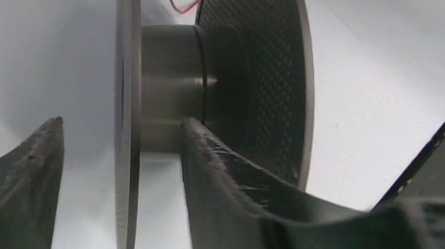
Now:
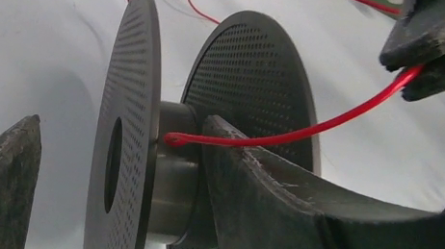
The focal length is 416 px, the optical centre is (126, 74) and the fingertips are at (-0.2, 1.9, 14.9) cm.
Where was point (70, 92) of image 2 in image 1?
[90, 7]
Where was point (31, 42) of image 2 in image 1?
out of view
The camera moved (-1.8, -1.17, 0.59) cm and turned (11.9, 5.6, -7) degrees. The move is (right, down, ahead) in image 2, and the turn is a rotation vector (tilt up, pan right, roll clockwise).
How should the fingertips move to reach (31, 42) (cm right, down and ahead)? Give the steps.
Match in image 1: out of view, so can't triangulate
Depth by eye ≈ 35.9 cm
Right of the camera = (x − centre x) × depth ÷ focal length = (31 − 126) × 35.9 ÷ 416 = -8.2 cm
Down from the camera = (y − centre y) × depth ÷ focal length = (42 − 74) × 35.9 ÷ 416 = -2.8 cm
Offset = (right, down, depth) − fingertips = (-8.2, -2.8, 35.9) − (-0.2, 1.9, 14.9) = (-8.0, -4.7, 21.0) cm
Between the fingers? no
